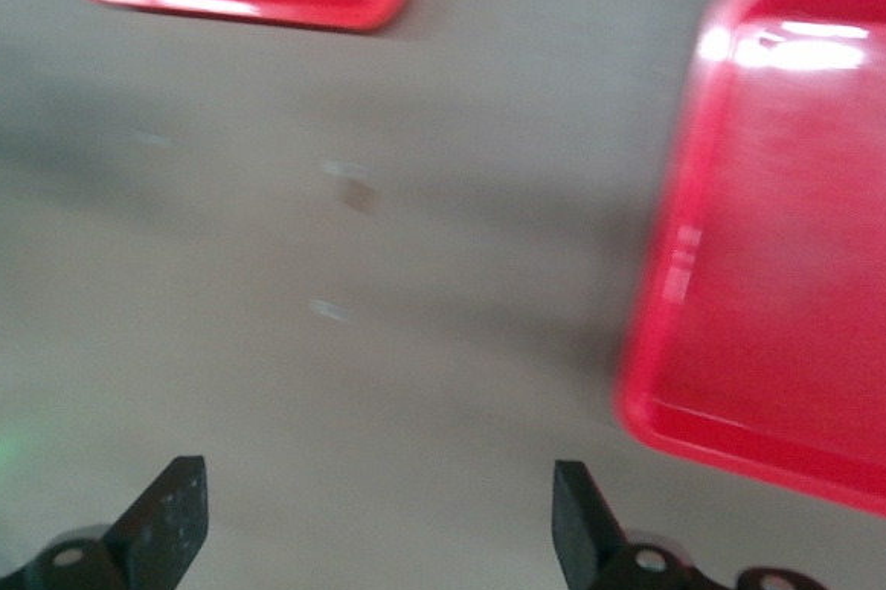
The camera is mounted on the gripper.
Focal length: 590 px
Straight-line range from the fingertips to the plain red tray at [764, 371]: 14.6in.
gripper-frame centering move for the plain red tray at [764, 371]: 10.3in right, 2.1in down.
